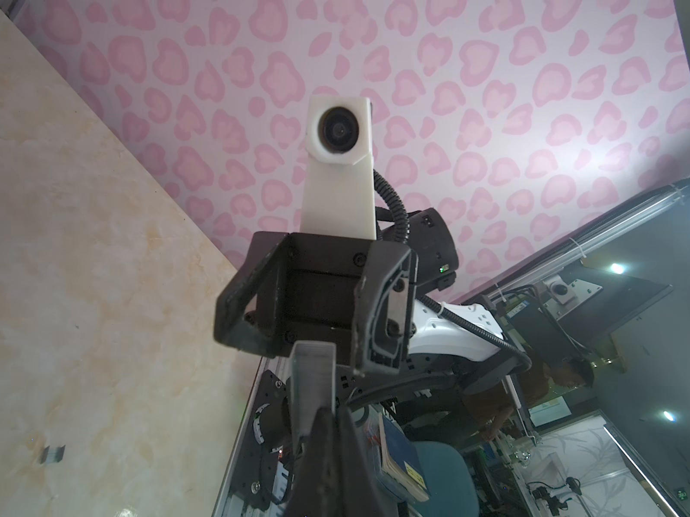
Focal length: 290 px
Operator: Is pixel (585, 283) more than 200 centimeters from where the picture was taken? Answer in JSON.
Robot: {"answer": false}
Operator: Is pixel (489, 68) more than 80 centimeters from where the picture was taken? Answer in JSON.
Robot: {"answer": false}
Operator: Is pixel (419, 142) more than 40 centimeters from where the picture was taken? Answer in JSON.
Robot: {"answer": true}
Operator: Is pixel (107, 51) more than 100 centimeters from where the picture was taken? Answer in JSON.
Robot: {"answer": false}
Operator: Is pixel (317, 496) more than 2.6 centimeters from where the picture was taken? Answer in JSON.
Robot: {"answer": true}
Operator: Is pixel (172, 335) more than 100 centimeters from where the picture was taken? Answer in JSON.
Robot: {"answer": false}
